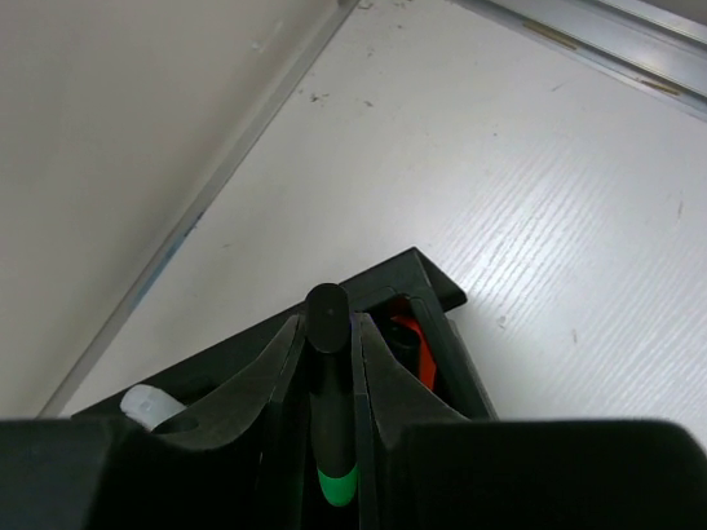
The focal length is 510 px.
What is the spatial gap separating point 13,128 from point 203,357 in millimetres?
183

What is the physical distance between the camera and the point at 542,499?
0.030 metres

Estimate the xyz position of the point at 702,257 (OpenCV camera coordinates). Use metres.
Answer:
(0.191, -0.004, 0.277)

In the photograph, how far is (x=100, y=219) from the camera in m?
0.366

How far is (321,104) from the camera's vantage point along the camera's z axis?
38.5 cm

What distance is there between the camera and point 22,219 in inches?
12.64

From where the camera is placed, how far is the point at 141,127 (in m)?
0.346

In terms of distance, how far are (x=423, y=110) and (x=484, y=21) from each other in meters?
0.074

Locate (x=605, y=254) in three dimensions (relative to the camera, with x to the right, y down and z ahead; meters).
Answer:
(0.146, -0.006, 0.295)

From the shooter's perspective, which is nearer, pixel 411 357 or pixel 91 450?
pixel 91 450

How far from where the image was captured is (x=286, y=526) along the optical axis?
8.6 cm

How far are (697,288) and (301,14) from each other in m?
0.328

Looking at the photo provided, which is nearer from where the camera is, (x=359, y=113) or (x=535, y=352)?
(x=535, y=352)

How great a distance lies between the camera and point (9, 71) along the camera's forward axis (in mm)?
265

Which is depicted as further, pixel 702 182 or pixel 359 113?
pixel 359 113

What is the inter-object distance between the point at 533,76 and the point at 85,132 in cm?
28.8

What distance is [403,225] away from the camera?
13.48 inches

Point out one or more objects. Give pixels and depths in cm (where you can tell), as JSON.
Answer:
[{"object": "organiser", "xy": [433, 286]}, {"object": "pale cap", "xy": [149, 402], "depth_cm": 20.9}, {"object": "orange-red marker", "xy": [425, 366], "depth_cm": 19.8}, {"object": "black marker", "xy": [326, 375], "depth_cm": 12.8}]
